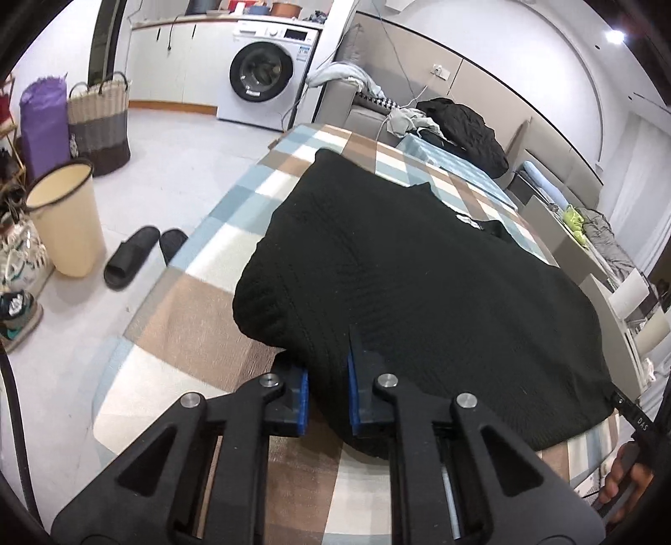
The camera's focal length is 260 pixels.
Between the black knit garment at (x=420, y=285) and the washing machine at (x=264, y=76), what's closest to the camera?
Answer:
The black knit garment.
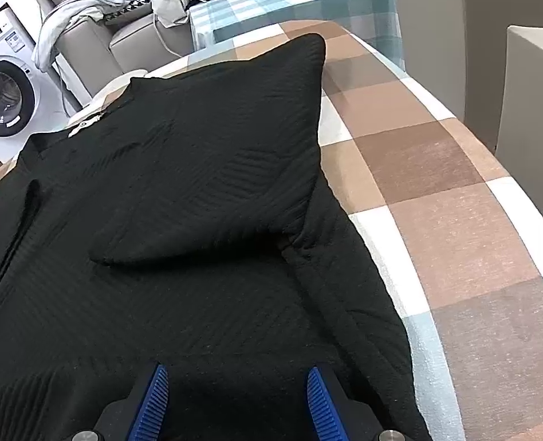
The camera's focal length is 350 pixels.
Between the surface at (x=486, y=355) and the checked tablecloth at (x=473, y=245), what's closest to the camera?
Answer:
The surface at (x=486, y=355).
